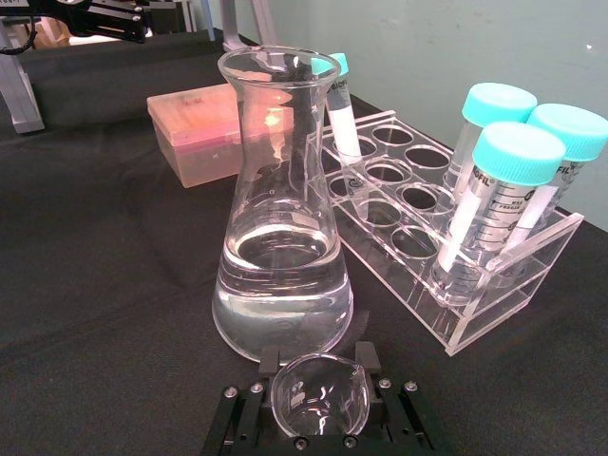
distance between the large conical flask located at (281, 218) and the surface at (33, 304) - 0.182 m
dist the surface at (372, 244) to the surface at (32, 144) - 0.362 m
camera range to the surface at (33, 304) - 0.236 m
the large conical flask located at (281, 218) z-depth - 0.171 m
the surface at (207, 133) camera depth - 0.316 m
